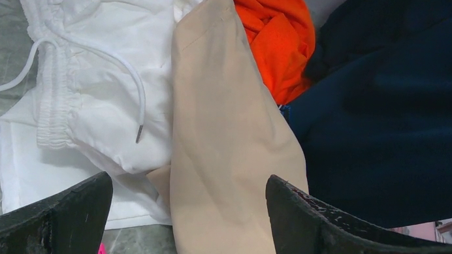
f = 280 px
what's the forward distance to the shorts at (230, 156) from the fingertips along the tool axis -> 104mm
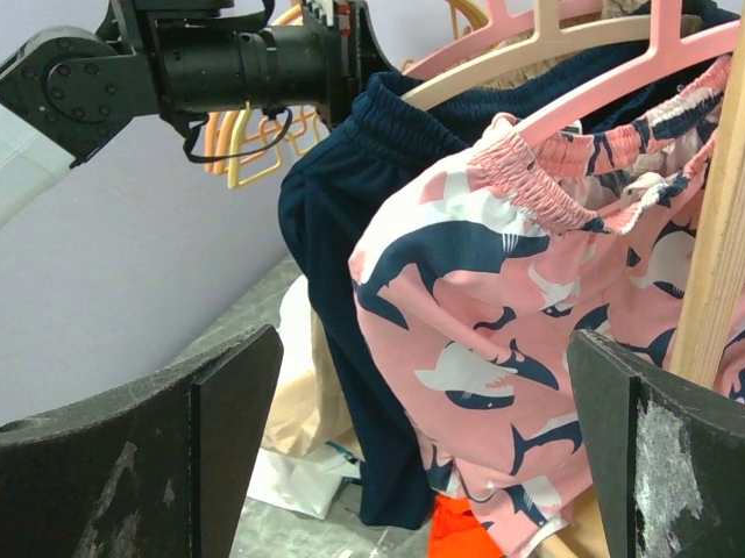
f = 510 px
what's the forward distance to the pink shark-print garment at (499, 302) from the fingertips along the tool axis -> 99mm
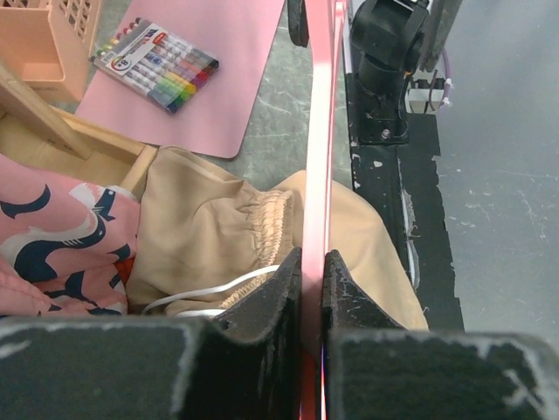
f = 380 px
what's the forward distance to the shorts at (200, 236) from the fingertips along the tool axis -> 149mm
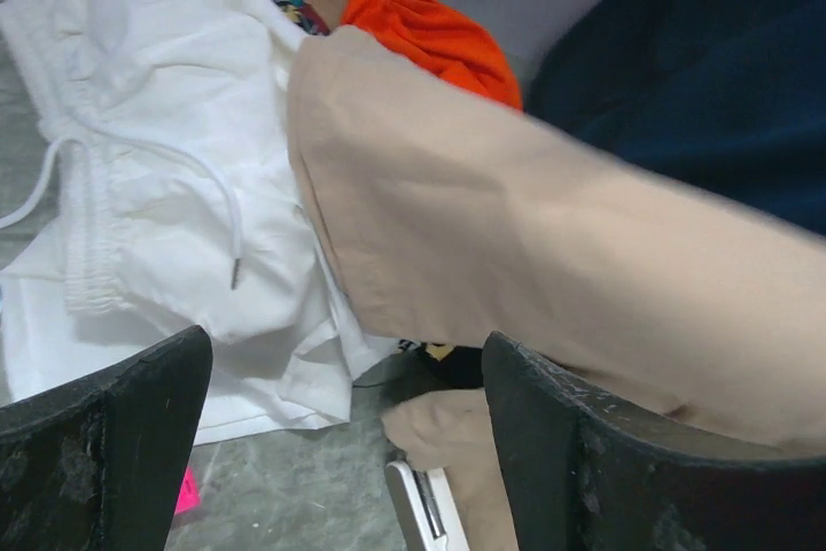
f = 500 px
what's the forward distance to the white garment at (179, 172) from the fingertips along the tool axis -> 167mm
